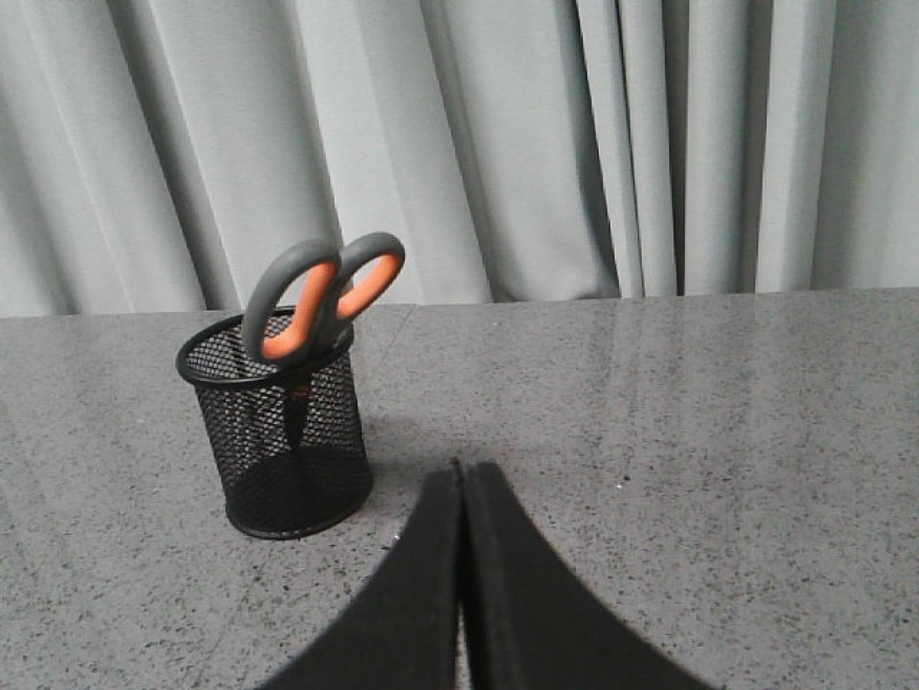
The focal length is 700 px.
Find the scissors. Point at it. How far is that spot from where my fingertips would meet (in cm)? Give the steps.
Where the fingertips would meet: pixel (469, 521), depth ~ 11.7 cm
Scissors: pixel (326, 308), depth ~ 30.8 cm
Forward = object depth - fingertip depth = 30.8 - 11.7 = 19.1 cm
Right of the fingertips ~ -6.1 cm
Down from the fingertips ~ -4.1 cm
Distance = sqrt(forward**2 + right**2 + down**2) = sqrt(19.1**2 + (-6.1)**2 + (-4.1)**2) = 20.5 cm
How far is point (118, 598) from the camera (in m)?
0.34
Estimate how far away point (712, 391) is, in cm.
44.8
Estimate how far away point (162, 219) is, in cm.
67.0
